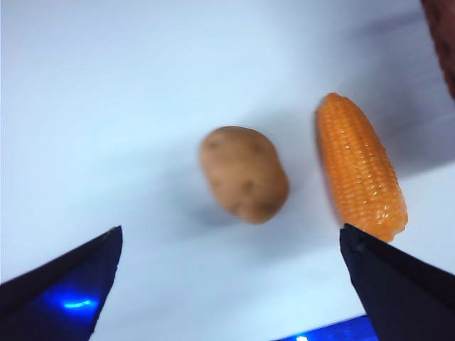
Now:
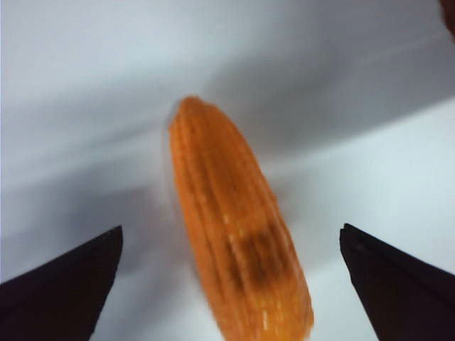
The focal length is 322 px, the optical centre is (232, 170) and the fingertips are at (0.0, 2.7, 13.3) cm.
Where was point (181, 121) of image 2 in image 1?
[329, 104]
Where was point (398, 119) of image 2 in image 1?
out of view
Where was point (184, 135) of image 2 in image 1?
[330, 111]
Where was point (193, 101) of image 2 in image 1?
[334, 94]
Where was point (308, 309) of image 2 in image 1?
[404, 212]
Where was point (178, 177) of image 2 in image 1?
[323, 135]
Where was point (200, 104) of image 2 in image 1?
[338, 96]
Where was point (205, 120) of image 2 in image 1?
[343, 103]
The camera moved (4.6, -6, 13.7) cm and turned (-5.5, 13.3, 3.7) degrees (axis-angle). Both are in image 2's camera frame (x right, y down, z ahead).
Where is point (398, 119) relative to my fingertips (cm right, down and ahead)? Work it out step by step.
In image 1: out of view, so can't triangulate
Estimated depth ≈ 21.8 cm
Right of the camera = (x − centre x) × depth / focal length = (398 − 232) × 21.8 / 322 = 11.2 cm
Down from the camera = (y − centre y) × depth / focal length = (119 − 170) × 21.8 / 322 = -3.5 cm
From the fingertips = (right, down, depth) − fingertips = (11.2, -3.5, 21.8) − (0.0, 2.7, 13.3) = (11.2, -6.2, 8.5) cm
Between the fingers? no
